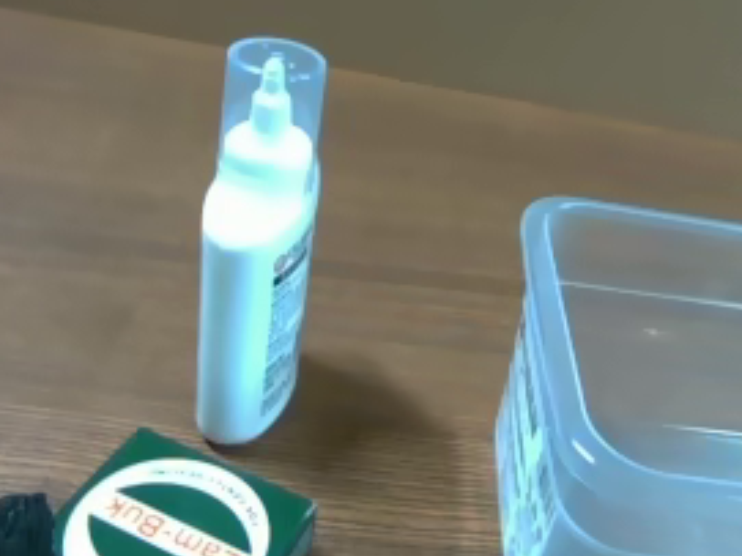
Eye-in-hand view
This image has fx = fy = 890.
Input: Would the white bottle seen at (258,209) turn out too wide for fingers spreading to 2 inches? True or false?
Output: False
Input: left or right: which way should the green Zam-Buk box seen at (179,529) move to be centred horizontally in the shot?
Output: Right
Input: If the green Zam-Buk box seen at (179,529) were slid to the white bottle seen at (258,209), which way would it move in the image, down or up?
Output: Up
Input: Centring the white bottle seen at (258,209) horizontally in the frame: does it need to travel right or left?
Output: Right
